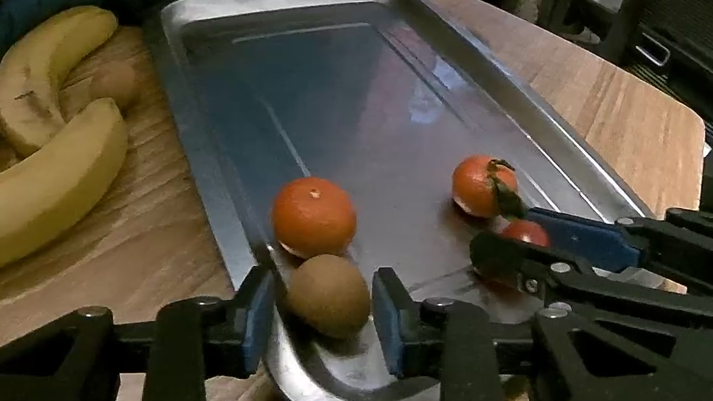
The small brown kiwi seen at (327, 289) width, in millimeters? 30 millimeters or so.
Along the viewing direction, how far away is the metal tray seen at (343, 81), in millimeters? Maybe 302 millimeters.
Between the metal tray seen at (343, 81) and the small brown kiwi seen at (327, 289), what's the distance, in millimeters? I get 163 millimeters.
Checking: how far is the small brown kiwi seen at (327, 289) from my camera right now, in millimeters? Somewhere near 165 millimeters.
